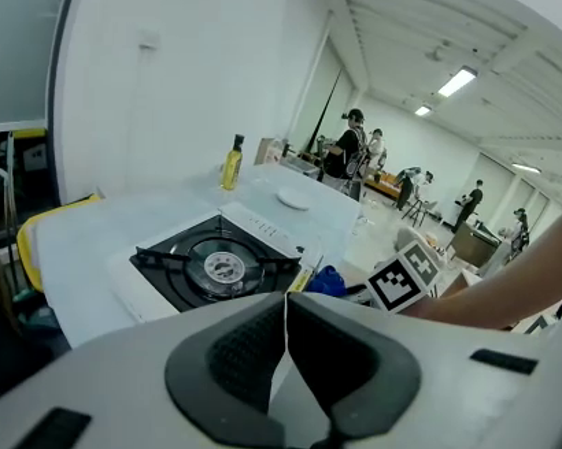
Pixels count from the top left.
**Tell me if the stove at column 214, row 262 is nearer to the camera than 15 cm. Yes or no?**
no

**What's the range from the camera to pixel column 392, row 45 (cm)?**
~214.0 cm

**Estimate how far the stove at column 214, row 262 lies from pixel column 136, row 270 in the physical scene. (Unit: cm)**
~12.3 cm

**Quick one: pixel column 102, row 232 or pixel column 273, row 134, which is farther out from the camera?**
pixel column 273, row 134

